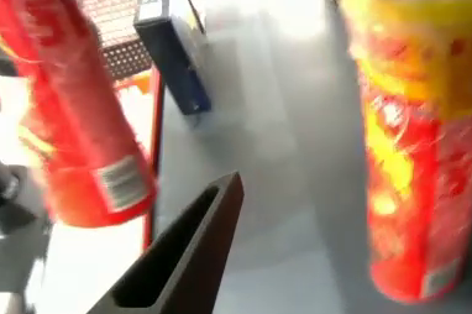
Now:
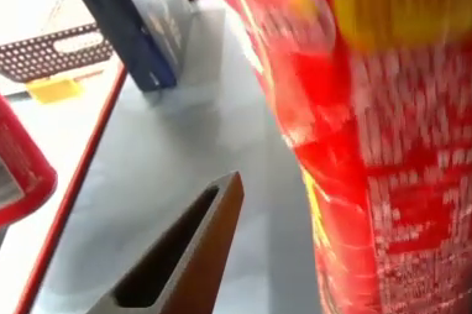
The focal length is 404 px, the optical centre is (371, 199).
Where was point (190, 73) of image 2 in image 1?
[220, 98]
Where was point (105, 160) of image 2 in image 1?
[169, 173]
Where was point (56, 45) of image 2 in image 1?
hidden
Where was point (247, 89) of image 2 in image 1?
[272, 110]
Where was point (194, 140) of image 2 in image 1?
[239, 153]
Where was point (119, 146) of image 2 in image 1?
[177, 161]
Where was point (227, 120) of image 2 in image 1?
[262, 137]
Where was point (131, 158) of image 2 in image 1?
[191, 170]
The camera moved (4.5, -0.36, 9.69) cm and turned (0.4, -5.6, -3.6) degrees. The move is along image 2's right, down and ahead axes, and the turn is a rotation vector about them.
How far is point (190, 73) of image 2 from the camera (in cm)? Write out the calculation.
Match in image 1: (220, 98)
Lens distortion: small
With the camera's turn undone = (220, 98) rotated by (-0.4, 5.6, 3.6) degrees = (270, 96)
Shift in x = 270 − 190 = 80 px
Pixels from centre = 270 − 371 = -101 px
Depth = (focal length × move right − pixels from centre × move ahead) ÷ shift = (404 × 4.5 − (-101) × 9.69) ÷ 80 = (1818 − (-978.69)) ÷ 80 = 2796.69 ÷ 80 = 35.0 cm
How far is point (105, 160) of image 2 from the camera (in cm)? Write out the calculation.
Match in image 1: (169, 173)
Lens distortion: small
With the camera's turn undone = (169, 173) rotated by (-0.4, 5.6, 3.6) degrees = (218, 166)
Shift in x = 218 − 105 = 113 px
Pixels from centre = 218 − 371 = -153 px
Depth = (focal length × move right − pixels from centre × move ahead) ÷ shift = (404 × 4.5 − (-153) × 9.69) ÷ 113 = (1818 − (-1482.57)) ÷ 113 = 3300.57 ÷ 113 = 29.2 cm
